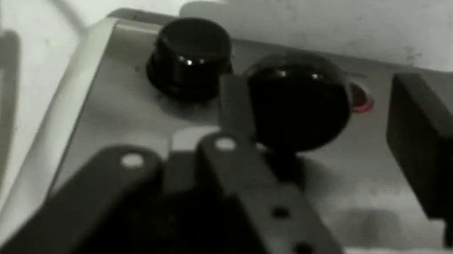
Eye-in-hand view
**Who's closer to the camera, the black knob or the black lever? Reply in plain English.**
Checking the black knob against the black lever, the one with less depth is the black lever.

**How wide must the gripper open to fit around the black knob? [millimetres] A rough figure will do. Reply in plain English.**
Width-wise, the black knob comes in at 26 mm.

